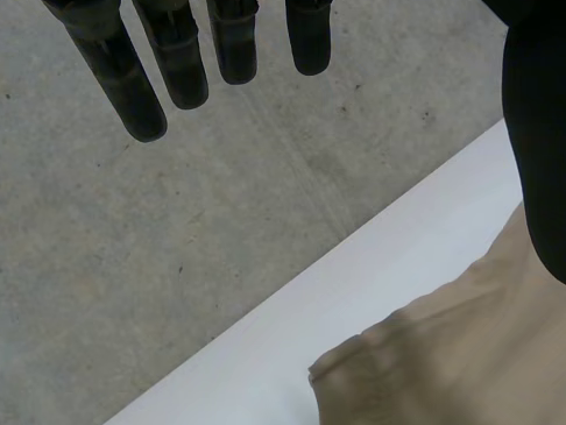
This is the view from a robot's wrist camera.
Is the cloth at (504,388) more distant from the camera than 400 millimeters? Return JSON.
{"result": false}
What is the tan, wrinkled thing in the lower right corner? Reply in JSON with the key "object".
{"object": "cloth"}
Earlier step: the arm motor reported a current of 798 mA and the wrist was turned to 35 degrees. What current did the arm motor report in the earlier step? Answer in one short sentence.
The arm motor reported a current of 798 mA.
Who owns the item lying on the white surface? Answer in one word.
Unknown
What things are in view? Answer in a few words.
Black gripper fingers, tan cloth, white surface, grey floor
